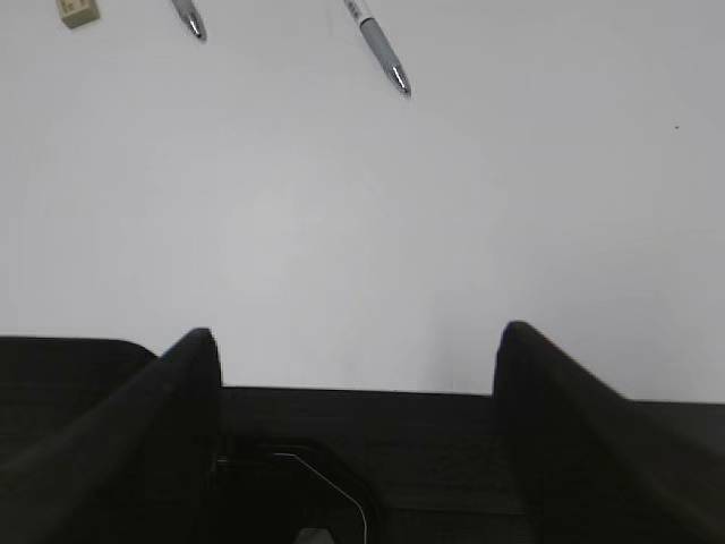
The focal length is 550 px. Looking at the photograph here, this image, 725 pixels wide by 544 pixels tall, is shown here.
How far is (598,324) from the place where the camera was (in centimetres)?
30.4

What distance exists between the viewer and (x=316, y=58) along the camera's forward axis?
35.8 centimetres

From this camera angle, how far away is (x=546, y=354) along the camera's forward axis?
10.2cm

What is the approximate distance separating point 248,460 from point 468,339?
677 millimetres

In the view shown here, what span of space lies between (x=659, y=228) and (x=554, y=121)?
8.6 centimetres

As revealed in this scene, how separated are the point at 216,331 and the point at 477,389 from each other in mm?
148

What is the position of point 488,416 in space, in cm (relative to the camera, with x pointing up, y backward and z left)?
(-9.1, -30.7, -6.8)

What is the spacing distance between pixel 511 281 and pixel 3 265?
298mm

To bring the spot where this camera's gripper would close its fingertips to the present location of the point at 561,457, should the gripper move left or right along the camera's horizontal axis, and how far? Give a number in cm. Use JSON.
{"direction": "right", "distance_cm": 3.2}

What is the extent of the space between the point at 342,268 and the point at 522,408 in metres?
0.22

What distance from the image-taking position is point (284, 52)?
0.36 meters

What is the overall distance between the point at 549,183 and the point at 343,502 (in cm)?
69.4

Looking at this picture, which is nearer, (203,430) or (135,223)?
(203,430)

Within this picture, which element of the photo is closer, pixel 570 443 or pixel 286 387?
pixel 570 443

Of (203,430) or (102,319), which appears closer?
(203,430)

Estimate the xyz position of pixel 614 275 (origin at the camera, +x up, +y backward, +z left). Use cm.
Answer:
(-1.4, -31.1, -13.9)

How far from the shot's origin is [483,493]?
0.95 metres

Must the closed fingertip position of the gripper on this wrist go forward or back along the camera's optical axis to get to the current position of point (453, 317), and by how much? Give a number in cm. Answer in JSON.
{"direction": "forward", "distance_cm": 18.9}

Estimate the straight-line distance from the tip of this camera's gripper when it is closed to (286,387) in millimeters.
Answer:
195

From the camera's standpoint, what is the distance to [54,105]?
1.181ft

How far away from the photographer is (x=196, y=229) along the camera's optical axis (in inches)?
13.08

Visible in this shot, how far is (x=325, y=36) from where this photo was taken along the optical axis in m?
0.36

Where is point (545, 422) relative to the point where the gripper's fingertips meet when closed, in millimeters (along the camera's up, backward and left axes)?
(-3, 27, -32)

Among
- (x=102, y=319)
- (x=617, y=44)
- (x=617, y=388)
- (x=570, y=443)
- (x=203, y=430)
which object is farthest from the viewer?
(x=617, y=44)

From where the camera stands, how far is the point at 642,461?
0.07 m

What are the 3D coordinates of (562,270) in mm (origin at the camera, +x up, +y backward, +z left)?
(-11, -313, -111)

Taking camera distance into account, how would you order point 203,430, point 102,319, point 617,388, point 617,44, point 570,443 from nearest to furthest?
point 570,443 → point 203,430 → point 617,388 → point 102,319 → point 617,44
